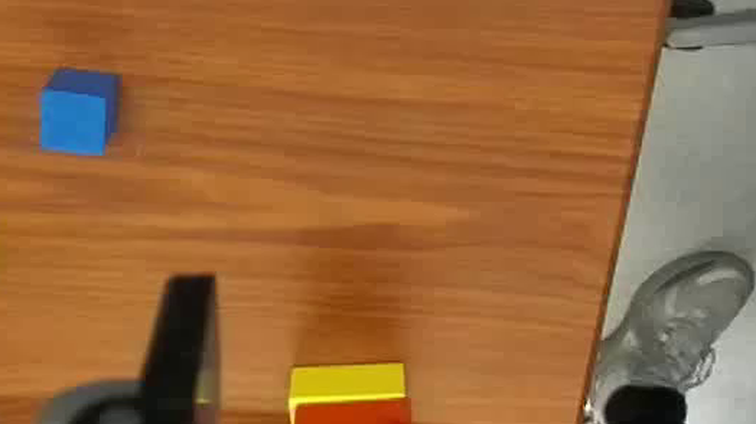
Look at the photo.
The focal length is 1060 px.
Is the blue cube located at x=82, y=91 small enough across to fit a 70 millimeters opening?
yes
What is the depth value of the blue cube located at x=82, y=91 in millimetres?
480
